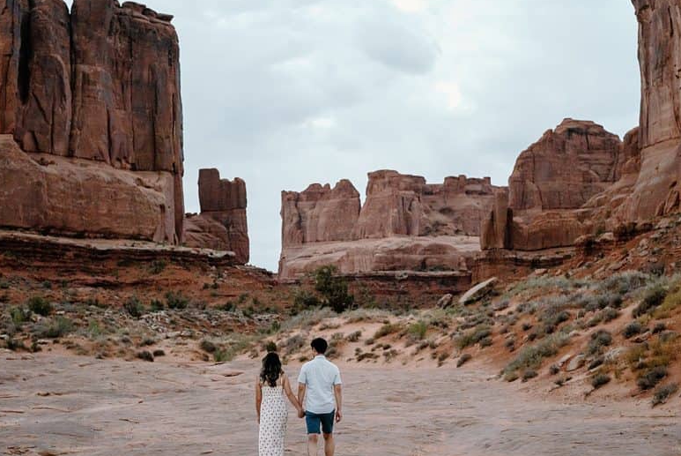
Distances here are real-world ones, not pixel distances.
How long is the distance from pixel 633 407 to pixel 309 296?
3261 cm

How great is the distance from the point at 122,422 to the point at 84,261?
108 ft

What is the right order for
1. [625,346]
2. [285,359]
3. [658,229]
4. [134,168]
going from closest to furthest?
[625,346] < [285,359] < [658,229] < [134,168]

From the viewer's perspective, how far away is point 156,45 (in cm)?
5732

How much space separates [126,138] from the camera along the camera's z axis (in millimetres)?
54894

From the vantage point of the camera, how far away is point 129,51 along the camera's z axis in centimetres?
5634

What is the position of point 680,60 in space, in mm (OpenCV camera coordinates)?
(17404, -8573, 44361)

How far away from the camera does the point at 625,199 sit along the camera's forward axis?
4878 centimetres

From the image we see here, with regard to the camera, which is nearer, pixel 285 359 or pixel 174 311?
pixel 285 359

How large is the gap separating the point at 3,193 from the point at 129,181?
8.87 meters

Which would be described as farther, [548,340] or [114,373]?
[114,373]

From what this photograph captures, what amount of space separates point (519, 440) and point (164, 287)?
3593 centimetres

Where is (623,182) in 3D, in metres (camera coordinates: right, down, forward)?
(17.53, -2.84, 53.67)

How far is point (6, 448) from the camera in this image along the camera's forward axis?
11.2 metres

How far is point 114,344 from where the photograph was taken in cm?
2767

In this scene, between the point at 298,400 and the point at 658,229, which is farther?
the point at 658,229

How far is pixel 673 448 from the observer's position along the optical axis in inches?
368

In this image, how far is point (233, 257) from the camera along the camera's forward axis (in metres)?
53.4

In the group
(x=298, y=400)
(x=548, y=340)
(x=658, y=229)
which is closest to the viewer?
(x=298, y=400)

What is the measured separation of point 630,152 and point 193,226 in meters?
37.0

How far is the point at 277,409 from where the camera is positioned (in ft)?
27.9

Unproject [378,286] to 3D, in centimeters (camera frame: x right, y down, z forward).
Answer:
(323, 498, 7351)

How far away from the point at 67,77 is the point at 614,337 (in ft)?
140
